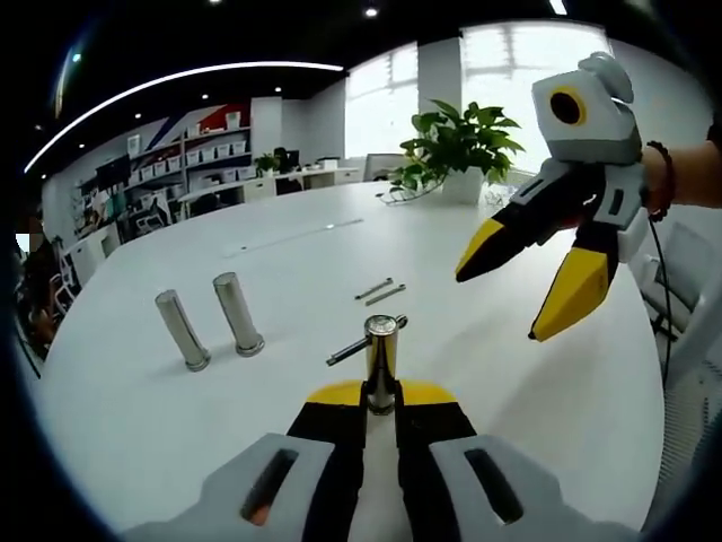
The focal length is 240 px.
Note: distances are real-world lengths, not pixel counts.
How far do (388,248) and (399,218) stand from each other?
0.623ft

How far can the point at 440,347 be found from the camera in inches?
6.94

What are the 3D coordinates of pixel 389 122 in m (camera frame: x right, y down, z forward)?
(0.204, -2.265, 3.028)

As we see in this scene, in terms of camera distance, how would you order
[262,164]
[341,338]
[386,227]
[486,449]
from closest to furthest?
1. [486,449]
2. [341,338]
3. [386,227]
4. [262,164]

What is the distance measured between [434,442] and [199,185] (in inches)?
202.78

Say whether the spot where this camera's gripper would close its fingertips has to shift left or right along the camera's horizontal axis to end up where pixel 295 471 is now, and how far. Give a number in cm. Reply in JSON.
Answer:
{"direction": "left", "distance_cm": 2.4}

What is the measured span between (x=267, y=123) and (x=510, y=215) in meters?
5.518

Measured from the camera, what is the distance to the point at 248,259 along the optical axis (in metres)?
0.328

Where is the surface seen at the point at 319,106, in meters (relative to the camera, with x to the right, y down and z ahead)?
(-1.205, -3.617, 4.104)

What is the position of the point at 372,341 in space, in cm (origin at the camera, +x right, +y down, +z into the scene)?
(-0.1, 2.7, 9.4)

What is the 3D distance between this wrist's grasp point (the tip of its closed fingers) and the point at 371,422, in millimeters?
28

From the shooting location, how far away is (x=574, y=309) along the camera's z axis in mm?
72

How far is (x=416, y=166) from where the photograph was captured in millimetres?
678

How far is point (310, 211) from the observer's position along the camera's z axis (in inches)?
23.35

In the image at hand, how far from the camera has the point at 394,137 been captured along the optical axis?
3.054m

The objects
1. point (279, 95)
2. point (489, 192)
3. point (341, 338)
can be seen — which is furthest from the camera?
point (279, 95)

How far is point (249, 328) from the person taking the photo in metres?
0.161

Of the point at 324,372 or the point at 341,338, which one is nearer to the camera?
the point at 324,372

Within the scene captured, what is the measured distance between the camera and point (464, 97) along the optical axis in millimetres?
1970

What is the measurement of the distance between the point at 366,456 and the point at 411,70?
3764 millimetres

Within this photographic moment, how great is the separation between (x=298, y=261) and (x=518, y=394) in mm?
298

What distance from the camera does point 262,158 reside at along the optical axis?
2723 mm

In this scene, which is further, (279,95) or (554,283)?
(279,95)

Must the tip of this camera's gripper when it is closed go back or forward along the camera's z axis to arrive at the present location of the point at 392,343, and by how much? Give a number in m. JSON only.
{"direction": "back", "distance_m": 0.019}

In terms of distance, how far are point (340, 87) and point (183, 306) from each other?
495.7 cm

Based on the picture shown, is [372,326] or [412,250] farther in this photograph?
[412,250]

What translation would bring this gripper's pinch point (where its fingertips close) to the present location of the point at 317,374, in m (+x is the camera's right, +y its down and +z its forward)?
(-0.044, 0.010, 0.037)
